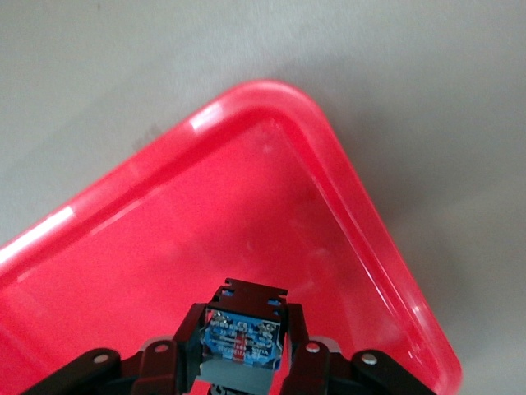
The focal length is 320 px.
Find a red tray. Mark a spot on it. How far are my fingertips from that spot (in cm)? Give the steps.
Where the fingertips would meet: pixel (245, 321), depth ≈ 16.4 cm
Red tray: pixel (247, 192), depth ≈ 20.8 cm
Forward = object depth - fingertip depth = 20.8 - 16.4 = 4.4 cm
Right of the fingertips ≈ -0.1 cm
Down from the fingertips ≈ -6.8 cm
Distance = √(forward² + right² + down²) = √(4.4² + (-0.1)² + (-6.8)²) = 8.1 cm
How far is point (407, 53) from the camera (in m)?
0.177
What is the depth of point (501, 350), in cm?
25.1
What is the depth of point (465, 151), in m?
0.196
